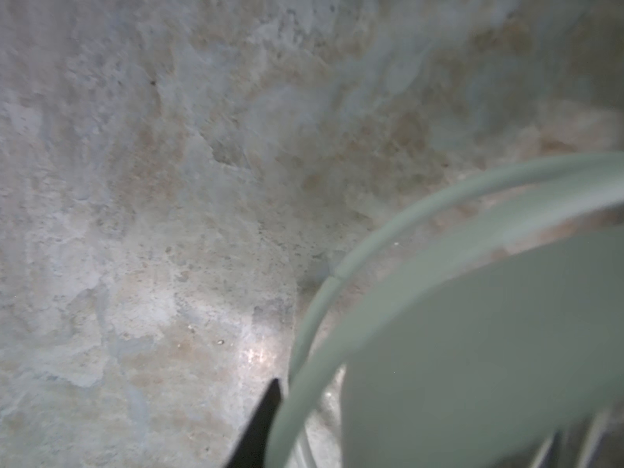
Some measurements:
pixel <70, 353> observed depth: 12.6 centimetres.
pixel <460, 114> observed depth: 9.2 centimetres.
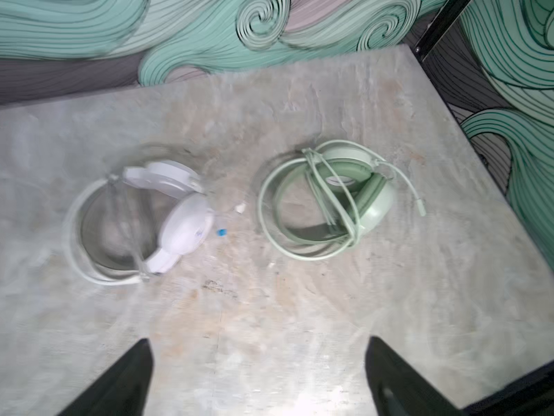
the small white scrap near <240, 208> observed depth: 43.3 centimetres.
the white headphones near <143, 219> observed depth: 39.3 centimetres.
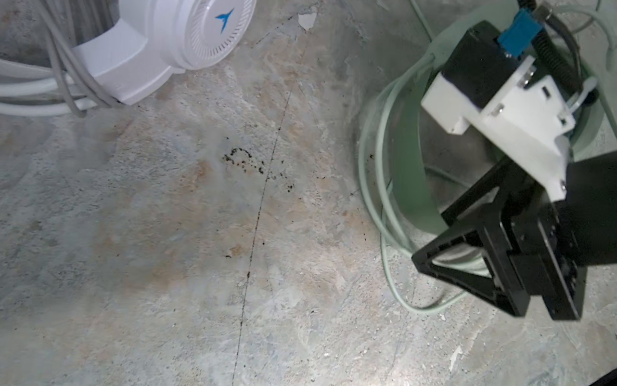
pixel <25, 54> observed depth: 25.5 centimetres.
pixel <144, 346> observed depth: 22.7 centimetres.
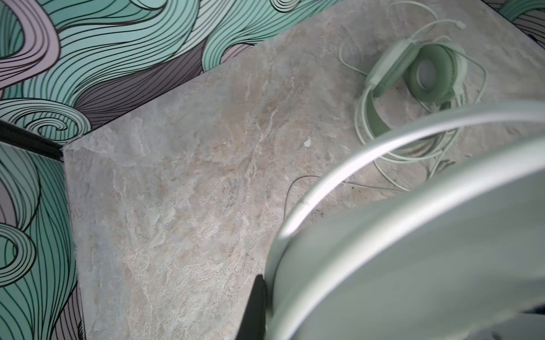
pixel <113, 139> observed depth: 49.5 centimetres.
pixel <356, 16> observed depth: 51.5 centimetres.
